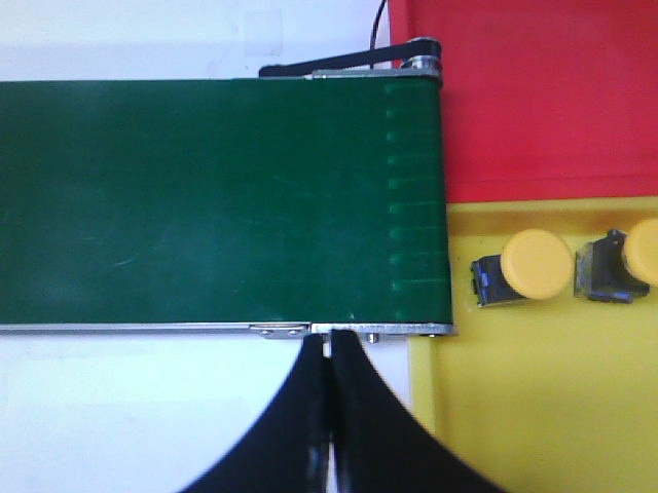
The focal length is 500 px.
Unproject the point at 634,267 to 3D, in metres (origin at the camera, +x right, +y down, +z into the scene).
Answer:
(0.164, 0.017, 0.271)

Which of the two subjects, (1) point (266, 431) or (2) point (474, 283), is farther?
(2) point (474, 283)

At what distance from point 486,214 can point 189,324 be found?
197 millimetres

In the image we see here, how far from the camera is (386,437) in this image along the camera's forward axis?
73mm

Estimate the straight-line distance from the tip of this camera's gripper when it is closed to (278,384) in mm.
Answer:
230

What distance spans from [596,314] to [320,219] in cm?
19.8

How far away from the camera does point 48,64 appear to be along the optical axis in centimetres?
39.7

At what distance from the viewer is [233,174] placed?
0.29m

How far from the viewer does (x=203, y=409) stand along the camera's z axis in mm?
330

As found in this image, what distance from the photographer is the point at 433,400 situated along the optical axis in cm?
30.0

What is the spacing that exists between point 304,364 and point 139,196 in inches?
8.95

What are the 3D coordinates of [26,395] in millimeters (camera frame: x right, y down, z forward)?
(-196, 106, 335)

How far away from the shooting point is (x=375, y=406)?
0.08 m

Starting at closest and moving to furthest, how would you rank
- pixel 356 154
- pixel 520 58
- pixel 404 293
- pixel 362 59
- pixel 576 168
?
pixel 404 293 → pixel 356 154 → pixel 362 59 → pixel 576 168 → pixel 520 58

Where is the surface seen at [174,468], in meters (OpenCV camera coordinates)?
(-0.095, 0.147, 0.321)

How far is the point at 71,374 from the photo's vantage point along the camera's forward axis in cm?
33.8

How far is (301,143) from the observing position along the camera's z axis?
0.980 feet

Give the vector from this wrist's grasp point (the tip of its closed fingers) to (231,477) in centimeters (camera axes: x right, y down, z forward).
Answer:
(-1.5, -0.2, -5.3)

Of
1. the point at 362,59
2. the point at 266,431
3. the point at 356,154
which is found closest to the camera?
the point at 266,431

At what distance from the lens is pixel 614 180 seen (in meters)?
0.33

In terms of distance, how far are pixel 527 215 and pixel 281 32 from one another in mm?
232

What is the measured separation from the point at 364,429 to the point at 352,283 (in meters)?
0.20

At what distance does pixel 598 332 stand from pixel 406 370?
12.8 centimetres

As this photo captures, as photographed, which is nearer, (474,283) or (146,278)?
(146,278)

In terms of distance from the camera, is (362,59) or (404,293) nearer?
(404,293)

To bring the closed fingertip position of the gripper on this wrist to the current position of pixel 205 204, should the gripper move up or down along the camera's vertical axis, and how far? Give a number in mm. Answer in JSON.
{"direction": "up", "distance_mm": 49}

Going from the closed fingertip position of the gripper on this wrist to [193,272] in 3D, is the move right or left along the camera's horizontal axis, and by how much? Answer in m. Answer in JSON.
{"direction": "left", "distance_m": 0.076}
